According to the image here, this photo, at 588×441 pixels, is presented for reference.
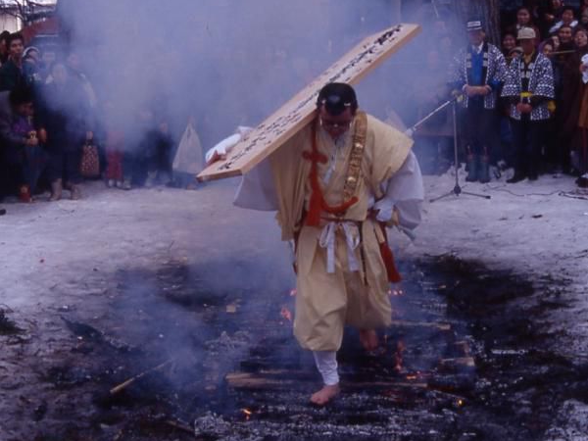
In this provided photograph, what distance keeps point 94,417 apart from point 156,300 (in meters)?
2.06

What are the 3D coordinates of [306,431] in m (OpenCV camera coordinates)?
(0.06, 1.02, 4.67)

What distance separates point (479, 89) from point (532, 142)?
0.84 m

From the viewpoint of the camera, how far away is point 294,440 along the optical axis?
15.0 feet

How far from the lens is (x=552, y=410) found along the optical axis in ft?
15.7

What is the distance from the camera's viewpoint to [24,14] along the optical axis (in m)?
27.8

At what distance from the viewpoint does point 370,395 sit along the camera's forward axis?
5.07m

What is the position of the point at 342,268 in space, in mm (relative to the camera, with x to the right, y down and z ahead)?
(259, 253, 5124)

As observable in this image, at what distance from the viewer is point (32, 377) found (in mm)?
5458

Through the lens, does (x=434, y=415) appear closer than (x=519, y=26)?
Yes

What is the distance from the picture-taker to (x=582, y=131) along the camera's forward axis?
1046 centimetres

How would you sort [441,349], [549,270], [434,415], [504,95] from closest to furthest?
[434,415] → [441,349] → [549,270] → [504,95]

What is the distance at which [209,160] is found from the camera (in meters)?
5.39

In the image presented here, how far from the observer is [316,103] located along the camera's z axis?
5.15 meters

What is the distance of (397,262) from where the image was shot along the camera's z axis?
7794 mm

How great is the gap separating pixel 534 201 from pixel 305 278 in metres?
5.21

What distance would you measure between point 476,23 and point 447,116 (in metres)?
1.14

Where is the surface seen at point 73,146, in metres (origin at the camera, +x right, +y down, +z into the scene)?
(-2.46, -0.82, 10.75)

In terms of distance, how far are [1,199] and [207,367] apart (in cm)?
568

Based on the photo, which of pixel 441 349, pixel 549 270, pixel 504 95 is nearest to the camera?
pixel 441 349

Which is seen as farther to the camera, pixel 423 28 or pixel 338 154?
pixel 423 28

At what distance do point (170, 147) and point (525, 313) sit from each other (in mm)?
5763

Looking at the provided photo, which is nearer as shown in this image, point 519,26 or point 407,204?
point 407,204
